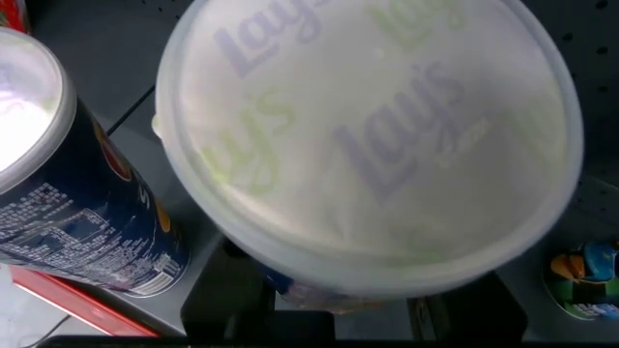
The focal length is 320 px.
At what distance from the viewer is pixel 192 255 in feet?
0.918

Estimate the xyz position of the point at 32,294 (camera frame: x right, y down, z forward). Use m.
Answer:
(-0.246, 0.109, 0.282)

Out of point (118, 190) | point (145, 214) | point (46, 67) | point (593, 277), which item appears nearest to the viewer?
point (46, 67)

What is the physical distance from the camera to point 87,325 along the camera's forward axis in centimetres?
27.7

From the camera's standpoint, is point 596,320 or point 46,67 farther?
point 596,320

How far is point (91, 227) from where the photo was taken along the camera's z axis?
0.445 feet

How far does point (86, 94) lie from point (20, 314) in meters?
0.225

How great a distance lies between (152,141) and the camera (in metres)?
0.333

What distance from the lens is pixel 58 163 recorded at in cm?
10.1

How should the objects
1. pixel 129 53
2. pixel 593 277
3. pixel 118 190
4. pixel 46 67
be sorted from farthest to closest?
pixel 129 53
pixel 593 277
pixel 118 190
pixel 46 67

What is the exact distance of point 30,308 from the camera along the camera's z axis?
277mm

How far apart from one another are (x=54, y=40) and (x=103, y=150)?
37.0cm

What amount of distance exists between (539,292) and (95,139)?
383 mm

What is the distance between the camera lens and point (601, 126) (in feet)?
0.882

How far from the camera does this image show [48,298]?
27.9 cm

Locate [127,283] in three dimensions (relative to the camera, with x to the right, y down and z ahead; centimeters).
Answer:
(-11.7, 7.2, 20.4)

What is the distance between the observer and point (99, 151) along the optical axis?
0.403ft

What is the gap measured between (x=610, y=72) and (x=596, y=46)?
0.086 feet

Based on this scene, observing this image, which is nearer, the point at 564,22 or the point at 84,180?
the point at 84,180

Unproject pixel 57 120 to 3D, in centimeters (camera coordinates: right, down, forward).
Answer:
(-7.5, -1.6, 9.4)

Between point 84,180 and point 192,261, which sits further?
point 192,261

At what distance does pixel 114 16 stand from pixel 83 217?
0.395 metres

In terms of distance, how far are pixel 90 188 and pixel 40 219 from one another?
1.8 cm
